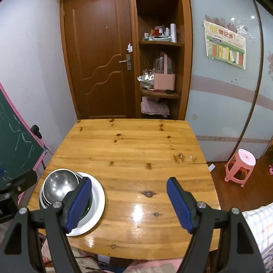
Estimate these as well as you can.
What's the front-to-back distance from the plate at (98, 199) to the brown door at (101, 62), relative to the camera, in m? Relative to the plate at (98, 199), the brown door at (101, 62) is further back by 0.97m.
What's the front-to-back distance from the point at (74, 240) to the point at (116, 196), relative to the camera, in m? Relative to the point at (74, 240), the point at (116, 196) is further back by 0.13m.
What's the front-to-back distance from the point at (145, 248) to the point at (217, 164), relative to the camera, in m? Relative to the point at (145, 248), the point at (217, 164) is further back by 1.05m.
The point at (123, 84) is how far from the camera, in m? By my estimate, the point at (123, 84) is 1.47m from the camera.
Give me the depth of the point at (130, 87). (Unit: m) The z-distance from the camera to the point at (130, 87) is 1.50m.
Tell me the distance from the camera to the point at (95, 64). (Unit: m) The point at (95, 64) lies at roughly 1.31m from the camera.
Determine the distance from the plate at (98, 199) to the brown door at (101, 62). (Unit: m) Straight-line distance, the plate at (98, 199) to the brown door at (101, 62): 1.47m.
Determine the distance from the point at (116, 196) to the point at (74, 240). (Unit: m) Straight-line distance, the point at (116, 196) to the point at (74, 240): 0.19m.
